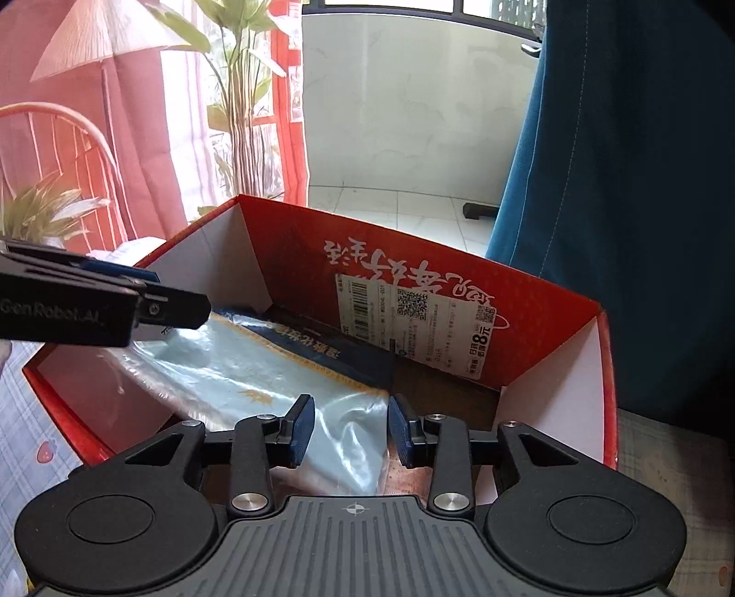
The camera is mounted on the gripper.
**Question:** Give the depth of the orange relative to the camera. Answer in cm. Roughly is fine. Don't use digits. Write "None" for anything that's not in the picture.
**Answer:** None

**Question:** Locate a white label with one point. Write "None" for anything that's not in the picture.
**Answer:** 414,321

